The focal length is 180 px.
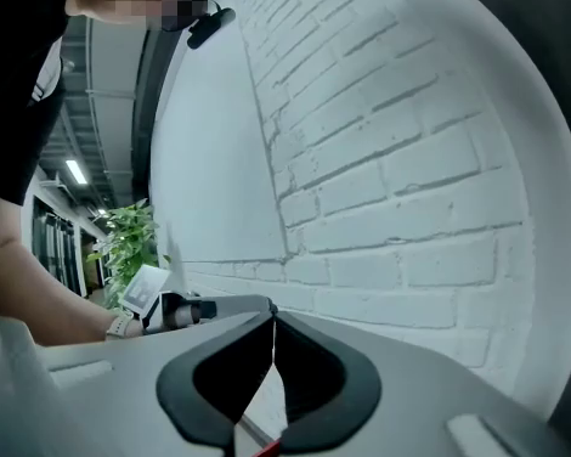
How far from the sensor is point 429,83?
168mm

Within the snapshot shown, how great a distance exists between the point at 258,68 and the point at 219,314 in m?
0.58

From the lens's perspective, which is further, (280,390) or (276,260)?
(280,390)

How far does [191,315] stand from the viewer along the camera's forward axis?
180 millimetres

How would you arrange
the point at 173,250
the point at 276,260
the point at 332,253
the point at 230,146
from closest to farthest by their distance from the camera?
1. the point at 332,253
2. the point at 276,260
3. the point at 230,146
4. the point at 173,250

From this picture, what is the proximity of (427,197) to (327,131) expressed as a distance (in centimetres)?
19.3

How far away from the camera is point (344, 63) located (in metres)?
0.25

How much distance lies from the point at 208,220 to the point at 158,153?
169.4cm

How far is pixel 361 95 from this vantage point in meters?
0.24

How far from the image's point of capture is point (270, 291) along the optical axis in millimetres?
461

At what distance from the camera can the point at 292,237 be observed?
0.39 m

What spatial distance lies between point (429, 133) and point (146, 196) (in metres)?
4.63

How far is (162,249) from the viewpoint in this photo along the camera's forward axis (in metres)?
1.80

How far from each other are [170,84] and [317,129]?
1.83 m

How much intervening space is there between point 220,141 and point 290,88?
0.34m

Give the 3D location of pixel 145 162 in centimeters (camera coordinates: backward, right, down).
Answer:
(-277.5, -259.1, -122.4)

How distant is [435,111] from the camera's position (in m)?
0.17

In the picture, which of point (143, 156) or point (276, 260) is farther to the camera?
point (143, 156)

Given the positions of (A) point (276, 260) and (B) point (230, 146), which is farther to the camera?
(B) point (230, 146)

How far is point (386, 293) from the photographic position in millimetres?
251

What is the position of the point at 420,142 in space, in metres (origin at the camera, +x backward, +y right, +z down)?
(-0.197, 0.178, -0.112)

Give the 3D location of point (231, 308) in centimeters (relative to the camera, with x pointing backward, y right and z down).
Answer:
(-18.3, -5.8, 8.5)

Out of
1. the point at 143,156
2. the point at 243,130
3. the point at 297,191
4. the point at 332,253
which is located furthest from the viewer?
the point at 143,156
